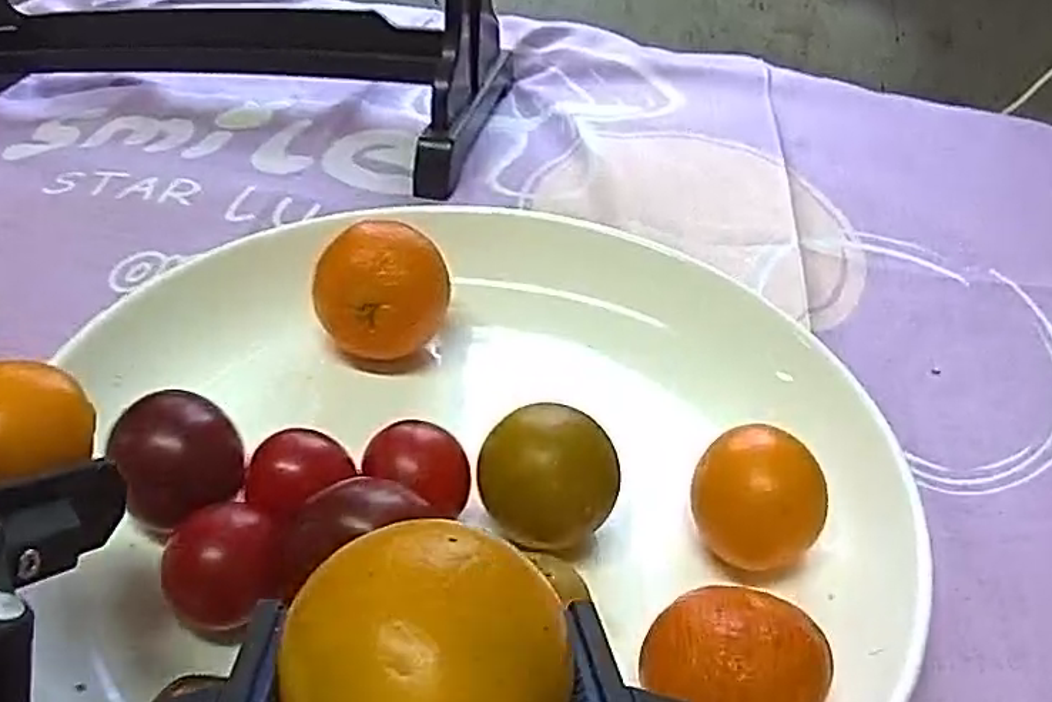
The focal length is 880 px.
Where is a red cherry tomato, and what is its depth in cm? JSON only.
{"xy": [411, 453], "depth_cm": 23.0}
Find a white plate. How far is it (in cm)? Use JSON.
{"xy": [569, 311], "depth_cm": 30.6}
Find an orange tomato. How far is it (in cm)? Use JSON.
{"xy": [760, 491], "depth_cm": 21.5}
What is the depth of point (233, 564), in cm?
20.2
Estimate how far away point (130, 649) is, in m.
0.209
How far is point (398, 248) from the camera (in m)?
0.277
